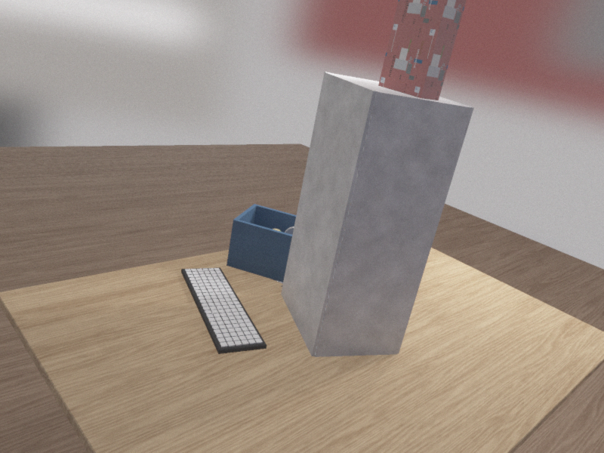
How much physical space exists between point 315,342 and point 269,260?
1.395 ft

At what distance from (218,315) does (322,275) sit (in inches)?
12.78

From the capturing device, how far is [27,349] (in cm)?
117.5

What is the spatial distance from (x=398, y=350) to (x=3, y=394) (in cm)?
174.2

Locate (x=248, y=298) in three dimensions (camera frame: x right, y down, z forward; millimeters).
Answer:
(-166, 221, 1541)

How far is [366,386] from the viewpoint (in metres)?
1.25

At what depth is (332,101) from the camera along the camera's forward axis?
4.241ft

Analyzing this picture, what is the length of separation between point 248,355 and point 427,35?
87.5cm

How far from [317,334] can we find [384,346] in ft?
0.69

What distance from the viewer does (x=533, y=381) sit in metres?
1.41

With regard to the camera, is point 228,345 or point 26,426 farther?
point 26,426

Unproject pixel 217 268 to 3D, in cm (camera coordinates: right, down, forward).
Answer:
(-27.7, 13.8, 165.1)

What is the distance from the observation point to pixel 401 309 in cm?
134.7

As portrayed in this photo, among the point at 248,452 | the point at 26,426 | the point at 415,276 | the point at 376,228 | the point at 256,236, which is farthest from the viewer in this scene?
the point at 26,426

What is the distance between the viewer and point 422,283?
1.88 meters

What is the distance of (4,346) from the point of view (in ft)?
7.92

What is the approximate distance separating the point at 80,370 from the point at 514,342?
1.27 m

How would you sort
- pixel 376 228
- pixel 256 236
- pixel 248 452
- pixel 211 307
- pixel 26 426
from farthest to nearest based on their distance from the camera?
pixel 26 426
pixel 256 236
pixel 211 307
pixel 376 228
pixel 248 452

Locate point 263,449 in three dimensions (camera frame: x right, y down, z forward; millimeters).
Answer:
(-78, 447, 1005)

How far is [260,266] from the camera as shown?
1681mm

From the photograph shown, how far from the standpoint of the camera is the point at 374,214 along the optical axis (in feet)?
3.94
